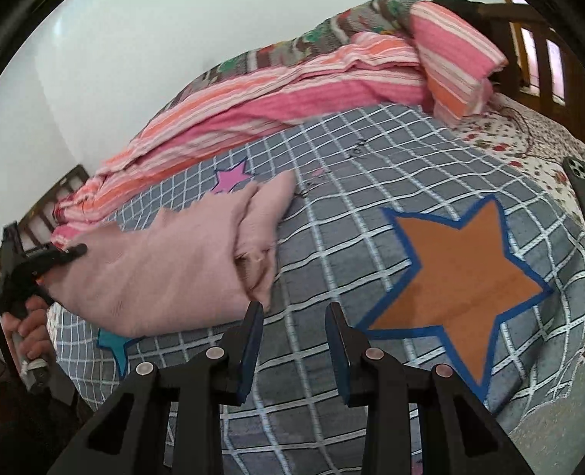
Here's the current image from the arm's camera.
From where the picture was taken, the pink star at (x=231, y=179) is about 18.3 inches away.
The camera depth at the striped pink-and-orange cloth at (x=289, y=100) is 18.7 inches.
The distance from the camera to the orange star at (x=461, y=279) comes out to 5.8 inches.
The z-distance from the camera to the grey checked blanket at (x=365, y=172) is 11.4 inches.
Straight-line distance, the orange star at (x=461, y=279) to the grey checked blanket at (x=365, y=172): 7.4 inches.
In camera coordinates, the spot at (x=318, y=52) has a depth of 19.5 inches.
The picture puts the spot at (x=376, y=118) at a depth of 15.7 inches.
